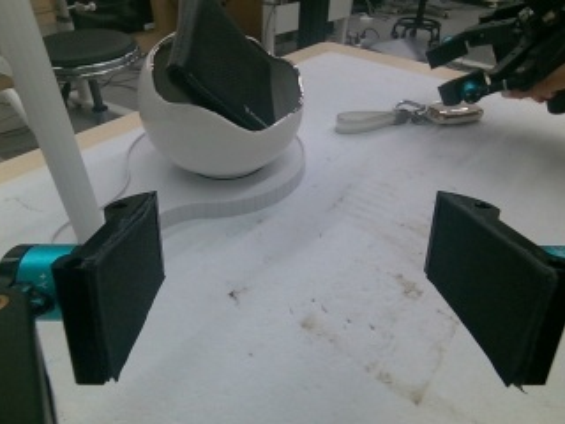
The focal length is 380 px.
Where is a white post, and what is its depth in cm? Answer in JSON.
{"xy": [9, 16], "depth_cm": 17.8}
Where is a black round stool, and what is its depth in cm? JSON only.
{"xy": [89, 52], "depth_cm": 104.5}
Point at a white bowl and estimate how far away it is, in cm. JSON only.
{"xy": [221, 151], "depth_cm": 28.5}
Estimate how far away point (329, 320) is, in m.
0.236
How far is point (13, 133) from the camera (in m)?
1.772
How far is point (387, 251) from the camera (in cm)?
28.3
